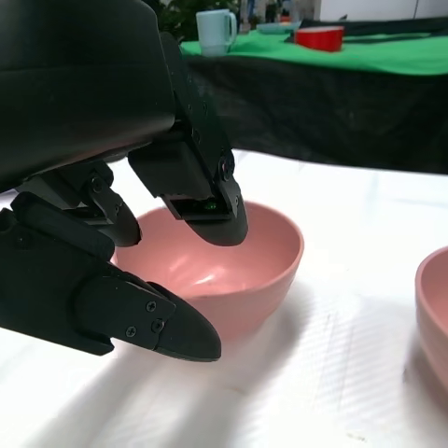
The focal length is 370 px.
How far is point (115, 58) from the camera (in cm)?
7.2
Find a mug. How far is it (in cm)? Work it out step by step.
Position in the image: (215, 27)
Opposite edges: (197, 35), (237, 30)
Apparent size = √((237 - 197)² + (35 - 30)²) = 40 px
Real size ≈ 8.7 cm
Distance = focal length × real size / apparent size = 370 × 8.7 / 40 = 80.5 cm
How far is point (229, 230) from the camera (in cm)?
14.6
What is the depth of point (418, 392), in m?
0.19
